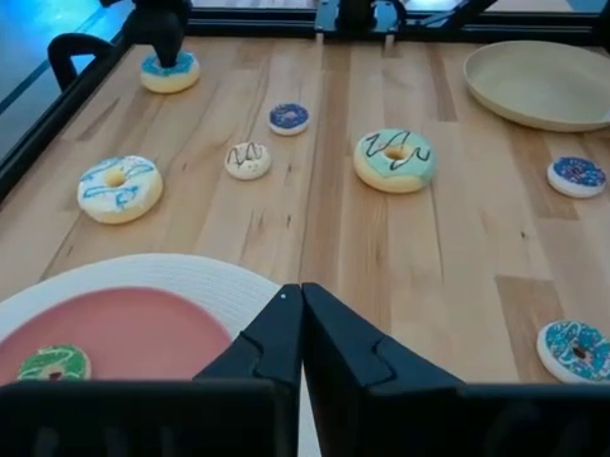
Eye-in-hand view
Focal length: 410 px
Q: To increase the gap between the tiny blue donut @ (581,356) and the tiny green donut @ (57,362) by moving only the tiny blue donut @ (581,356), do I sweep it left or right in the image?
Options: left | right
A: right
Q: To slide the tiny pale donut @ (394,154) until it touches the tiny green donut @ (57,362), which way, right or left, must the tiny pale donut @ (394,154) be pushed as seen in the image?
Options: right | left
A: left
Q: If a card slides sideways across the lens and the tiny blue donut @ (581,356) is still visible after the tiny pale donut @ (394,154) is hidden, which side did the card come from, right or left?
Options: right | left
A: left
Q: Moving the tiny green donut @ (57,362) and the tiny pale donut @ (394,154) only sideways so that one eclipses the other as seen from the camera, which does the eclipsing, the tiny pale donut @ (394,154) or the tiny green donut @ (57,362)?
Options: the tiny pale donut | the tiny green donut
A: the tiny green donut
